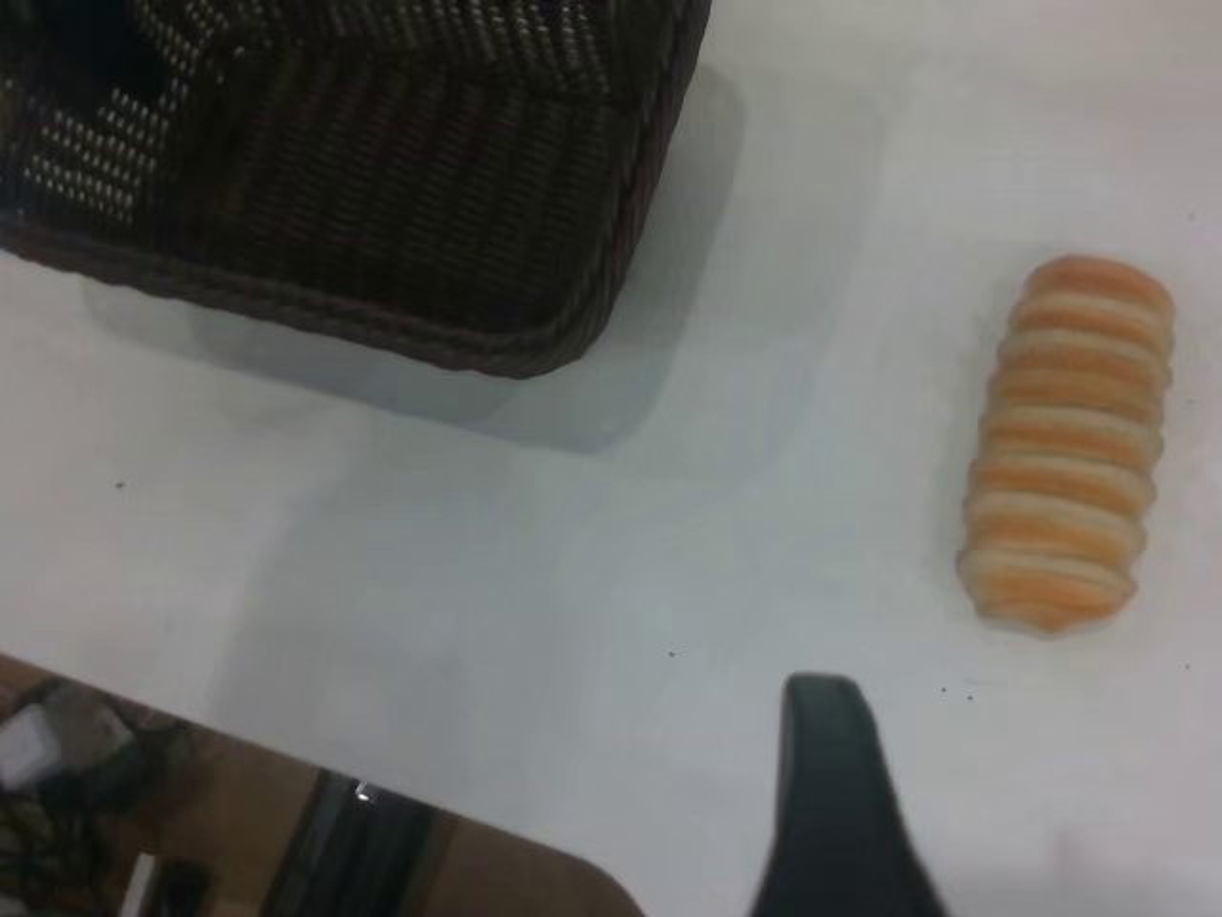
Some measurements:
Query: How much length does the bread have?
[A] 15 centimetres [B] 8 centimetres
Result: [A]
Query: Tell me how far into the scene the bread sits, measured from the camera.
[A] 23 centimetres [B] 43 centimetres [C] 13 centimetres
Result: [B]
